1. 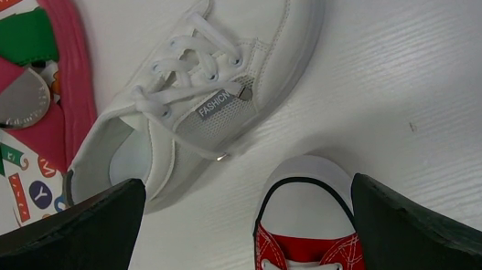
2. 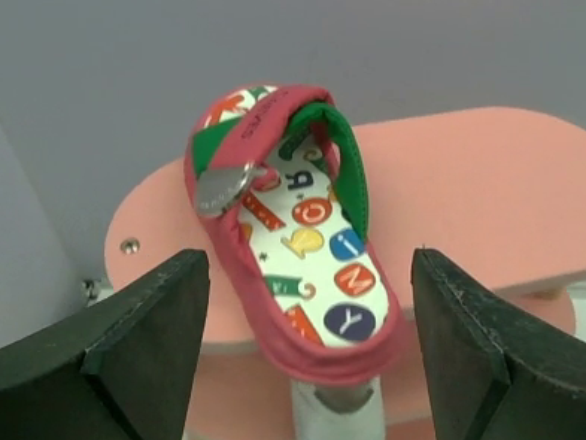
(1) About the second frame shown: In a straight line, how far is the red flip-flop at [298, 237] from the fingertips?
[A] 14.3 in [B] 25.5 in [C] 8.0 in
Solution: C
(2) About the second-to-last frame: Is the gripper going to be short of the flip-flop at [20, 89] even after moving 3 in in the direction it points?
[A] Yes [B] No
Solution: A
